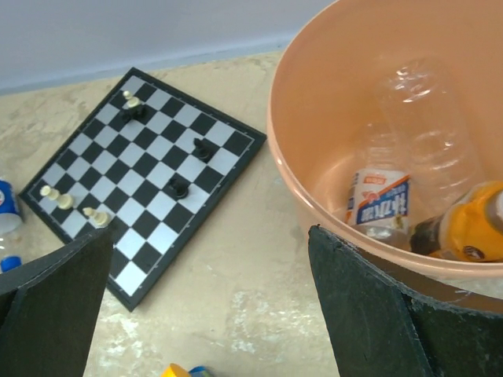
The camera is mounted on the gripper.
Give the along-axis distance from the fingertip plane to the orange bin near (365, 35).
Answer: about 22.5 centimetres
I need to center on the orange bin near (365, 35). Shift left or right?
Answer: right
